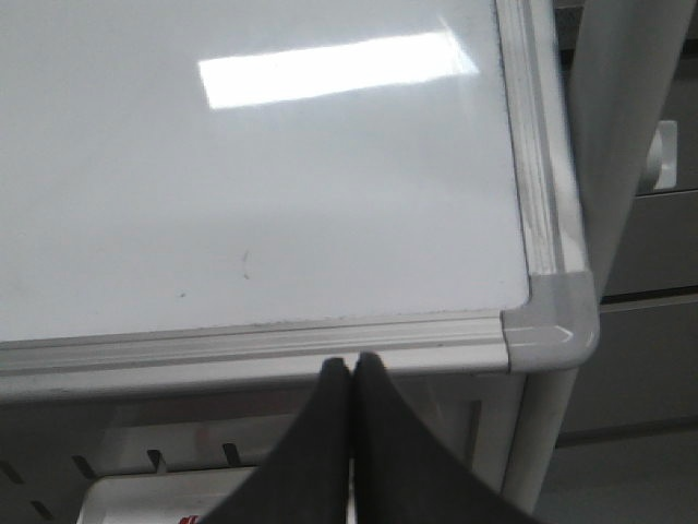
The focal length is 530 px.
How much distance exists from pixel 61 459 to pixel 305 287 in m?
0.207

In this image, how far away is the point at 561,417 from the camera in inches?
10.47

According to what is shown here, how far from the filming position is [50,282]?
0.613ft

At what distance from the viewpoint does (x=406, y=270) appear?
187 millimetres

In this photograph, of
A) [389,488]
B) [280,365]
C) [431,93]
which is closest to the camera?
[389,488]

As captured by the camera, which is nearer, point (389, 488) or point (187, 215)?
point (389, 488)

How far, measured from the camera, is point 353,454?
0.307 ft

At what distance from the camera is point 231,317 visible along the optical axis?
0.602ft

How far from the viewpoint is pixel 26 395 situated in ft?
0.572

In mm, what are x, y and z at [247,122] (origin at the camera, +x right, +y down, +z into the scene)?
(-39, -47, 197)

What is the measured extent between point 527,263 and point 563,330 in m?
0.025

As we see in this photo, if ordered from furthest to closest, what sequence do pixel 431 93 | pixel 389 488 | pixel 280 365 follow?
pixel 431 93 → pixel 280 365 → pixel 389 488

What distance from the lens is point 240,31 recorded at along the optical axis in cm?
20.3

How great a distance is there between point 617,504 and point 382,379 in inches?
49.38

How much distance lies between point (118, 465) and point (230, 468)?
6.2 cm

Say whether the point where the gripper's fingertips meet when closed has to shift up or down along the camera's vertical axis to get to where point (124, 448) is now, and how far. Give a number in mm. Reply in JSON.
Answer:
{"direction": "down", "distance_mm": 76}

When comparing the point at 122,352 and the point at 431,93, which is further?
the point at 431,93

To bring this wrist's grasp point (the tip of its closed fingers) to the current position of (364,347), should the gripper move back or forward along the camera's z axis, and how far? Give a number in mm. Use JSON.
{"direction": "forward", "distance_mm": 62}

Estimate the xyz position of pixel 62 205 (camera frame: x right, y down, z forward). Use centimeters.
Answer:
(-10.3, -1.6, 19.2)

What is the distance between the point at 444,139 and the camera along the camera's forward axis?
0.644 ft

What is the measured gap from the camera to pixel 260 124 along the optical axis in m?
0.197

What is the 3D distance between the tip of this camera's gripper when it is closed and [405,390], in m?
0.088

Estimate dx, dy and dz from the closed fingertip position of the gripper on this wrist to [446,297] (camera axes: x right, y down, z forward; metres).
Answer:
(0.032, -0.016, 0.067)

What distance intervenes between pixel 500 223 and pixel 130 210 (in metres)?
0.132

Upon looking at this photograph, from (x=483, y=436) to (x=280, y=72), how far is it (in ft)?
0.697

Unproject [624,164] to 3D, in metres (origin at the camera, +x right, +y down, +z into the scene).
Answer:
(0.088, -0.028, 0.175)

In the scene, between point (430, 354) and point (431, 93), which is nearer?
point (430, 354)
